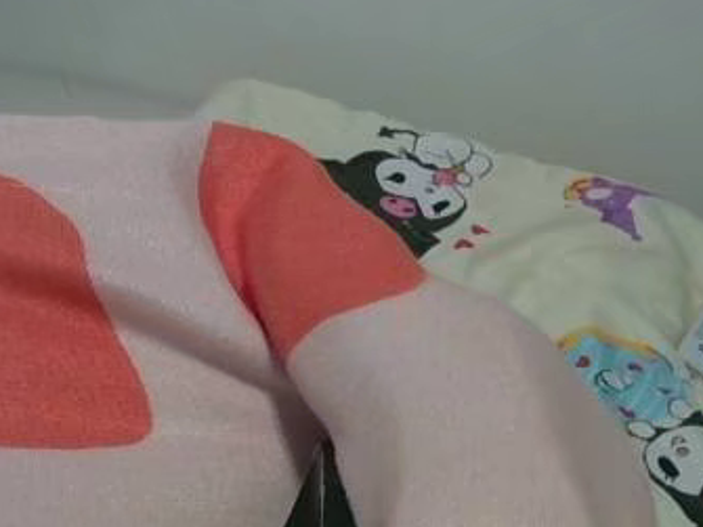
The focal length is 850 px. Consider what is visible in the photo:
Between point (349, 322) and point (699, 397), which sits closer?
point (349, 322)

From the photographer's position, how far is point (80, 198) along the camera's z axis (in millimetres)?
134

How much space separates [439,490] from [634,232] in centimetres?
92.7

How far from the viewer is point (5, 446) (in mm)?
100

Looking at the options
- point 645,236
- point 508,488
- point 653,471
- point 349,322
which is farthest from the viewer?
point 645,236

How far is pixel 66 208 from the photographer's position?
0.131 m

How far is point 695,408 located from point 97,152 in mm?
687

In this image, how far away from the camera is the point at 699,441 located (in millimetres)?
688

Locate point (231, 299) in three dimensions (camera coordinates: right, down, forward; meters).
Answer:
(-0.017, 0.005, 0.124)

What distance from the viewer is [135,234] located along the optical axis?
0.130 meters

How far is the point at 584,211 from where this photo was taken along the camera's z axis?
3.198 ft

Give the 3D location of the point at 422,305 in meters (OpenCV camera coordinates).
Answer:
(0.008, 0.005, 0.103)

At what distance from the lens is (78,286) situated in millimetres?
118

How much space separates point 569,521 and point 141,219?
83mm

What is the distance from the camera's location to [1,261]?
114mm

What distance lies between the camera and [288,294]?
0.113 m

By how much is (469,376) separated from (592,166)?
1.111 metres

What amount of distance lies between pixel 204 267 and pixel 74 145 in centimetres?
3.6

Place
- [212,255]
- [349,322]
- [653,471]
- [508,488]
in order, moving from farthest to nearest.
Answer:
[653,471] > [212,255] > [349,322] > [508,488]

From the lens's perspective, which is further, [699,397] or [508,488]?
[699,397]

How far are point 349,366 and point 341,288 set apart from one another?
15 mm

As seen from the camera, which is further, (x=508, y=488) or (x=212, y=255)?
(x=212, y=255)

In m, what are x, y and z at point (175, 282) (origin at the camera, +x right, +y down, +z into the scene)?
(-0.026, 0.003, 0.124)
